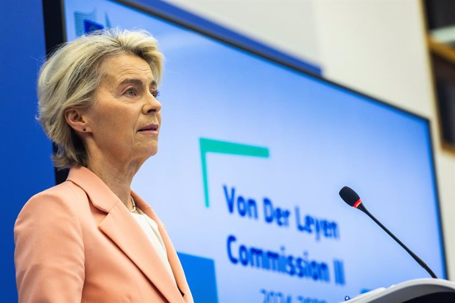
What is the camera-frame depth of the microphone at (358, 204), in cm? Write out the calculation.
Edge pixels: (342, 187), (432, 277)
Actual span across the view: about 32.9 cm
Span in pixels = sqrt((432 - 342)^2 + (277 - 187)^2) = 127 px
Focal length: about 1480 px
Depth = focal length * actual span / span in pixels = 1480 * 32.9 / 127 = 383.4 cm
